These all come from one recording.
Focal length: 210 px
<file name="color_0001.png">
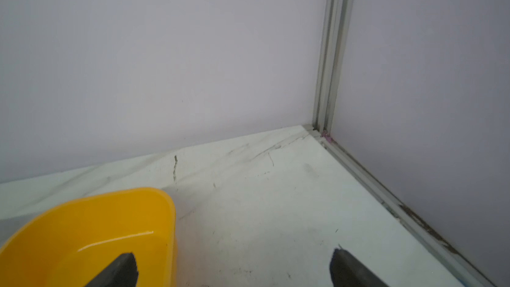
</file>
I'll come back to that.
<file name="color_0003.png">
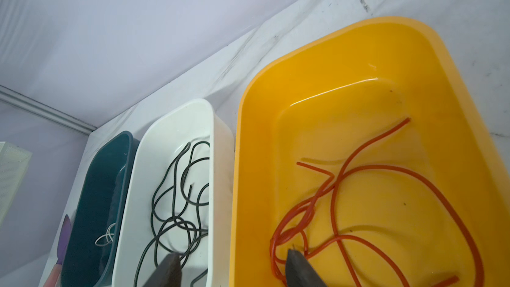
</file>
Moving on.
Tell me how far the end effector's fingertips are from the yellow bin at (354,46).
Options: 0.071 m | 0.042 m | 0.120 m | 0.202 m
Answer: 0.202 m
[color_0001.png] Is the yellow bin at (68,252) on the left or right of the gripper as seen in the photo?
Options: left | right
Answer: left
